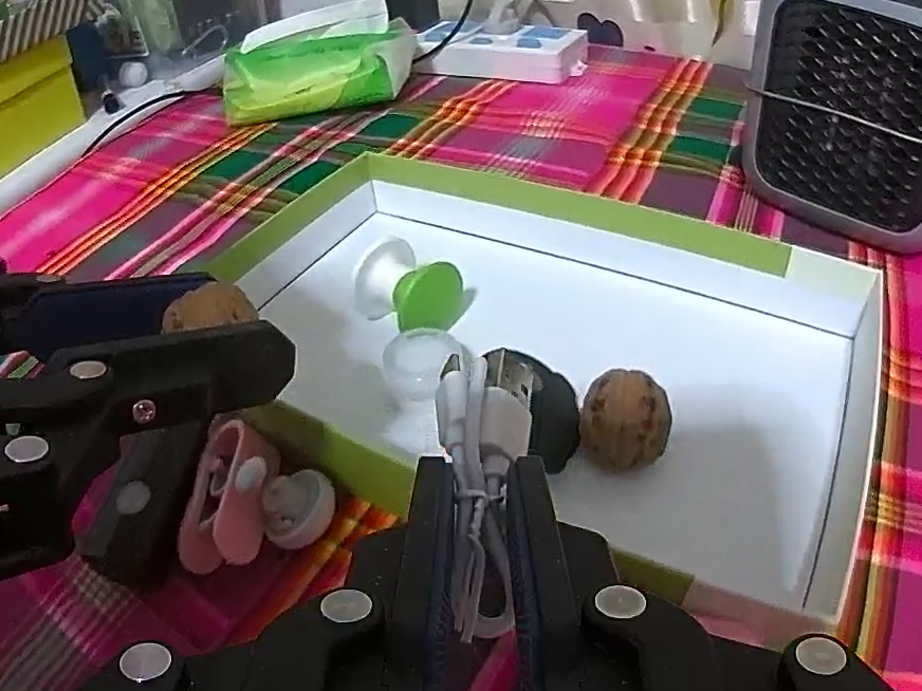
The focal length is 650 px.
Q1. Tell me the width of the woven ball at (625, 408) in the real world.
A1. About 2.8 centimetres.

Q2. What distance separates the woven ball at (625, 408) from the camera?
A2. 18.9 centimetres or so.

